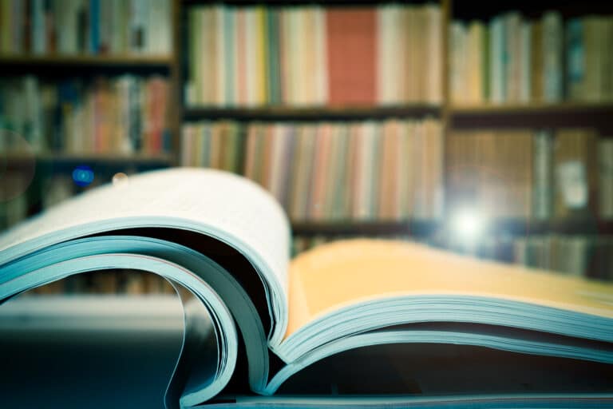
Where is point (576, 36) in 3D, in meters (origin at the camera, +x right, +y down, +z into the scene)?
(0.79, -0.49, 1.19)

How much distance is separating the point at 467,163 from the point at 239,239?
108 cm

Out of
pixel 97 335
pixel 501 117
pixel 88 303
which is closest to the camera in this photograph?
pixel 97 335

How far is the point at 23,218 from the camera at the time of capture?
4.06 ft

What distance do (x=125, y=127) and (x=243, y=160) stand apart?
371mm

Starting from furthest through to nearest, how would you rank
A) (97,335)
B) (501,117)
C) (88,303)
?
(501,117)
(88,303)
(97,335)

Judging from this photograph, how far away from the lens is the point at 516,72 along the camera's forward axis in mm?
1214

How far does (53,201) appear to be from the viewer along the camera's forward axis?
125 cm

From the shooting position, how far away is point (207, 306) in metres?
0.27

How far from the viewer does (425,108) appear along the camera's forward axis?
1253 millimetres

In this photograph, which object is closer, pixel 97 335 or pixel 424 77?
pixel 97 335

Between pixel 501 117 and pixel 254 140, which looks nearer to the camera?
pixel 254 140

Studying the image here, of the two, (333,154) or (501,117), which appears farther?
(501,117)

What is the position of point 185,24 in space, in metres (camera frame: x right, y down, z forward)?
(-0.37, -0.55, 1.26)

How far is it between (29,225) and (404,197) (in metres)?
0.97

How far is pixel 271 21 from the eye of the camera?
1.21 meters

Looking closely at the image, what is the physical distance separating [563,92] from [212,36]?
105 centimetres

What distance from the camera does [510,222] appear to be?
1204mm

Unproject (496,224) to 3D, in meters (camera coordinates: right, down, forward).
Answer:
(0.57, 0.06, 1.22)

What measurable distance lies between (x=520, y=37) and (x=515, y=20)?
0.05m

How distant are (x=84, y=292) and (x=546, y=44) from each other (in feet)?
5.19

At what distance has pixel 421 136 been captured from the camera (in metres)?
1.20

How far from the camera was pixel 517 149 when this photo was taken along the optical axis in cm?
119
